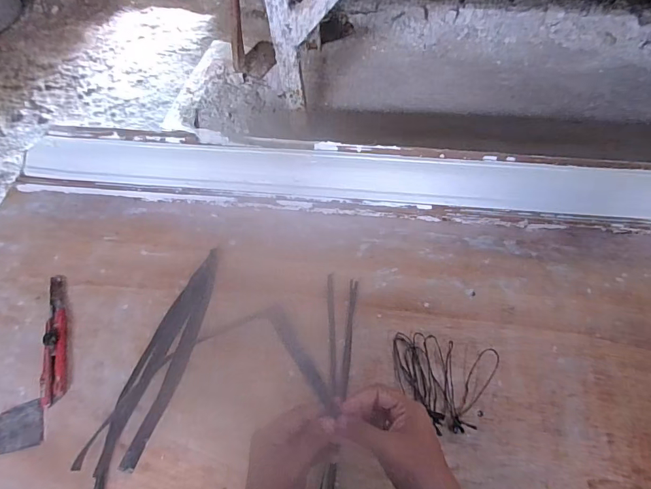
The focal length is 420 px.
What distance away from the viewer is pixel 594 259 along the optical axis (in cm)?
64.3

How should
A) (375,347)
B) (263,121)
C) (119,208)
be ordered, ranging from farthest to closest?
(263,121)
(119,208)
(375,347)

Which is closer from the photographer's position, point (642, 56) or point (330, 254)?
point (330, 254)

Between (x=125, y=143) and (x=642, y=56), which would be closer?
(x=125, y=143)

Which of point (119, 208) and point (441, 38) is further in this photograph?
point (441, 38)

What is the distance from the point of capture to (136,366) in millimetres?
580

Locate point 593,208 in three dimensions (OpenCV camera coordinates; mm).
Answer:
(387, -52, 607)

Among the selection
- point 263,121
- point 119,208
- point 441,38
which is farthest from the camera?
point 441,38

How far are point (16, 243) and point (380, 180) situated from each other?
0.61 meters

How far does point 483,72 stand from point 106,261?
6.687 ft

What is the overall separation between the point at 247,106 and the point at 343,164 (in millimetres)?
1417

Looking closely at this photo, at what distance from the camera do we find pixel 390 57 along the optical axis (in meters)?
2.11

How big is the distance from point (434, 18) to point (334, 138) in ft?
3.00

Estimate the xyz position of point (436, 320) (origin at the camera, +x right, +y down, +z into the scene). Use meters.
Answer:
(0.157, 0.108, 0.596)

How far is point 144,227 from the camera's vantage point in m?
0.70

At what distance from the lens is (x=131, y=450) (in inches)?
20.75

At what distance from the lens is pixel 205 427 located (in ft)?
1.78

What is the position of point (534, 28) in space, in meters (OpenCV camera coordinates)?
(1.077, -1.110, 2.157)

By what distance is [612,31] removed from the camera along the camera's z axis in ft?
6.94

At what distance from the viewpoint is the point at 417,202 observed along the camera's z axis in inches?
25.13

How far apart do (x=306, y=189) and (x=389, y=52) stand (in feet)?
5.76

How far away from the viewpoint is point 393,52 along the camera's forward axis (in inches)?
83.75

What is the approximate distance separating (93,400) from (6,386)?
0.13 metres
